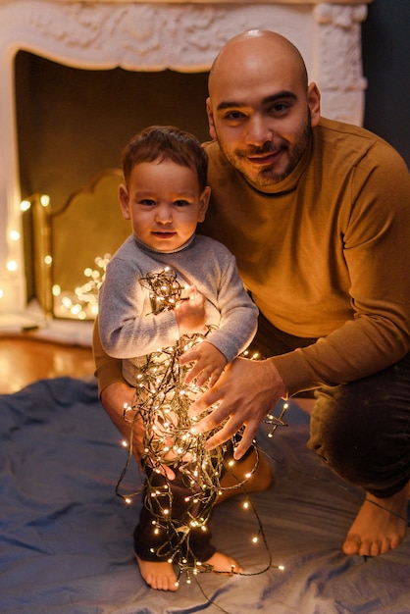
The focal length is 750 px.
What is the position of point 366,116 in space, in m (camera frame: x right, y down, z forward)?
(0.58, -0.69, 2.71)

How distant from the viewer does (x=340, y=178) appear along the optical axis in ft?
4.99

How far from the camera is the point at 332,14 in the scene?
8.31 ft

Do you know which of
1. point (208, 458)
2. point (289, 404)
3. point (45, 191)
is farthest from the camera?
point (45, 191)

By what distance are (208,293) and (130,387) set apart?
10.6 inches

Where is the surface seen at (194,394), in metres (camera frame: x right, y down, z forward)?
(-0.02, 0.17, 1.42)

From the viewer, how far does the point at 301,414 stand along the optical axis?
2.27 metres

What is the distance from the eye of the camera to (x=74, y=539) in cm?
170

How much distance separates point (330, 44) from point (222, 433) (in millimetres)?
1677

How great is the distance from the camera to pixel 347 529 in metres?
1.72

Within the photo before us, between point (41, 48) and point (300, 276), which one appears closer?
point (300, 276)

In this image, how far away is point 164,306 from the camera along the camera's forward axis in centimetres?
140

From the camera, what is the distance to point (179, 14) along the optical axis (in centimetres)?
266

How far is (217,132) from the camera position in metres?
1.56

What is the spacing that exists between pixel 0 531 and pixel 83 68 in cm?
192

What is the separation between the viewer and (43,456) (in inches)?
80.8

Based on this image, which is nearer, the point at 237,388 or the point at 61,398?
the point at 237,388

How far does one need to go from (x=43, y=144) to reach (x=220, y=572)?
2157 millimetres

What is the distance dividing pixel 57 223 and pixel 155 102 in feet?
2.10

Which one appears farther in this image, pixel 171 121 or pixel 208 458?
pixel 171 121

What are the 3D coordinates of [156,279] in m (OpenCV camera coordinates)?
(-0.09, -0.05, 1.39)

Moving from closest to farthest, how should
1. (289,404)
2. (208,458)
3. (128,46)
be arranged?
(208,458), (289,404), (128,46)
